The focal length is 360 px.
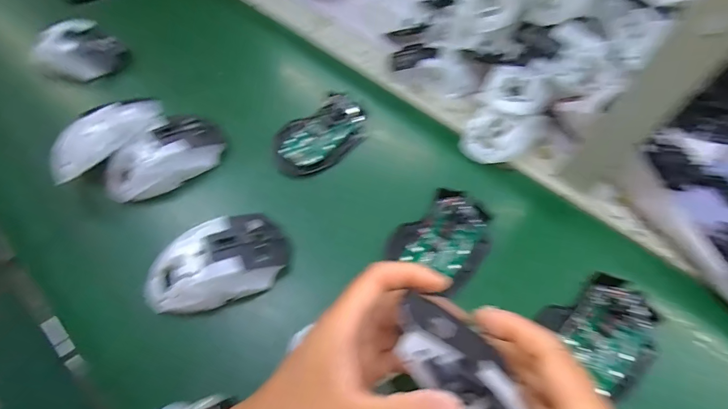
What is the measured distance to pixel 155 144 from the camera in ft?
1.104

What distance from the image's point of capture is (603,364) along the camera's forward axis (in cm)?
27.0

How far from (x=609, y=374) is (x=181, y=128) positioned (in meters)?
0.420

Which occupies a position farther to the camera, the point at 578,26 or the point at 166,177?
the point at 578,26

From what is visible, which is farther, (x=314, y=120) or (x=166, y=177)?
(x=314, y=120)

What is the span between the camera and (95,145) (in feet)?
1.031

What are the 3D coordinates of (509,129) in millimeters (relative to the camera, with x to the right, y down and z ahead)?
(148, -76, 363)

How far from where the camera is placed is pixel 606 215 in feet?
1.123

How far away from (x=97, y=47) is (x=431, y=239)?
44.1cm

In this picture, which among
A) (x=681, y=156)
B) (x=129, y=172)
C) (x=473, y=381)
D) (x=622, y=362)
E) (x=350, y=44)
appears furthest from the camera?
(x=350, y=44)

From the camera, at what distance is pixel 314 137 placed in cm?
37.9

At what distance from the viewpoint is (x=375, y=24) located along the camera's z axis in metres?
0.481

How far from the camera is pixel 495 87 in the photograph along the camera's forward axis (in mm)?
375

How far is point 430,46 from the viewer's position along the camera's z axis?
43.2 centimetres

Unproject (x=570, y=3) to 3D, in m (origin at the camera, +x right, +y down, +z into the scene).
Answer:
(0.217, -0.211, 0.376)

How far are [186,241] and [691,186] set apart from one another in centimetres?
48.1

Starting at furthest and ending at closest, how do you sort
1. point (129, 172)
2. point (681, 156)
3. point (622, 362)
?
point (681, 156), point (129, 172), point (622, 362)

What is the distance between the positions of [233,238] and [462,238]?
19.8cm

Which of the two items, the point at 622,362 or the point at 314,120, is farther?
the point at 314,120

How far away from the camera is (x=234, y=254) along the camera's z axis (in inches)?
11.20

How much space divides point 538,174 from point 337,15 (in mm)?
344

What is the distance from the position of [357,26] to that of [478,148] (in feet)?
0.821

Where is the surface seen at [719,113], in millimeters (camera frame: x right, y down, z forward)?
(403, -103, 406)
